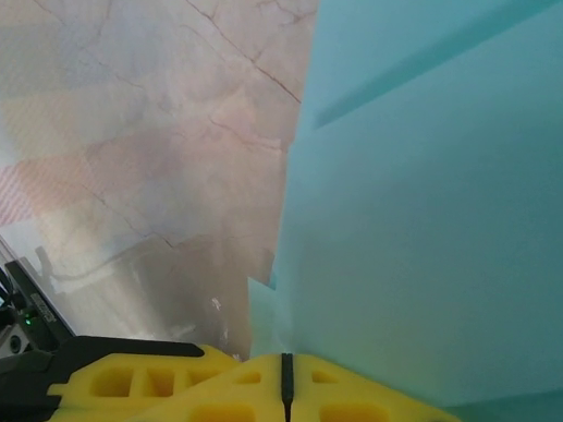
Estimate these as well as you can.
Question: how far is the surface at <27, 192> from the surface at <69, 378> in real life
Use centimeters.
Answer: The direct distance between the surface at <69, 378> and the surface at <27, 192> works out to 20.6 cm.

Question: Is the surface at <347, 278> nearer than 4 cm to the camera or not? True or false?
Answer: false

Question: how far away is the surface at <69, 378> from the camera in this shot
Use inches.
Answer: The range from the camera to the surface at <69, 378> is 4.2 in.

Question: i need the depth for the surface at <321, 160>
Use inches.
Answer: The camera is separated from the surface at <321, 160> by 3.1 in.

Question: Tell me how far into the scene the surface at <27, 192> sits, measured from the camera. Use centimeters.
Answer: Along the camera's viewing axis, the surface at <27, 192> is 27.4 cm out.

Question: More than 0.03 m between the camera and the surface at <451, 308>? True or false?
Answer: true

